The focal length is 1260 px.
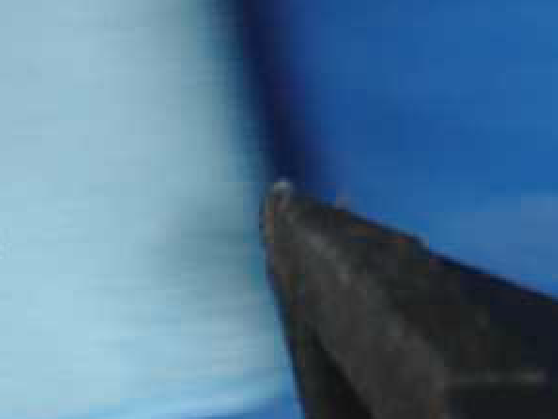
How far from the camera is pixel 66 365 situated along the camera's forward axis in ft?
0.69

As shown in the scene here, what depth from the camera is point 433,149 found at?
0.21 meters

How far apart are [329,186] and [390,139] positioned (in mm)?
13

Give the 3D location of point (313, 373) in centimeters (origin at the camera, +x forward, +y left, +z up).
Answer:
(13.8, -0.4, -1.8)

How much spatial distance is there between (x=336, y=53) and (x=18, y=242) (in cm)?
6.2

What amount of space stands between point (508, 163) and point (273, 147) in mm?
39

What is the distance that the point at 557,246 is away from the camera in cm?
21.3

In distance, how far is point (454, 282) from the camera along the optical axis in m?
0.11

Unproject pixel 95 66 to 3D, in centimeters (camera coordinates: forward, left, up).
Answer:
(20.9, 3.1, 2.4)

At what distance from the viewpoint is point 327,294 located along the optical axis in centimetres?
12.9

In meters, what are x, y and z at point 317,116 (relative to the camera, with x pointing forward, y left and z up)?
(0.211, -0.006, 0.015)

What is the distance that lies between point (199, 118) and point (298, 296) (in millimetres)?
74

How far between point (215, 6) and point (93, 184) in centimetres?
3.6

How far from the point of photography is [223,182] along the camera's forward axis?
8.31 inches

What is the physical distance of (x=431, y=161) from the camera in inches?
8.34

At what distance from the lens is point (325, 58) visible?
0.21 metres

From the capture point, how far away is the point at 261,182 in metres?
0.21

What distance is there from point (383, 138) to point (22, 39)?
0.206ft
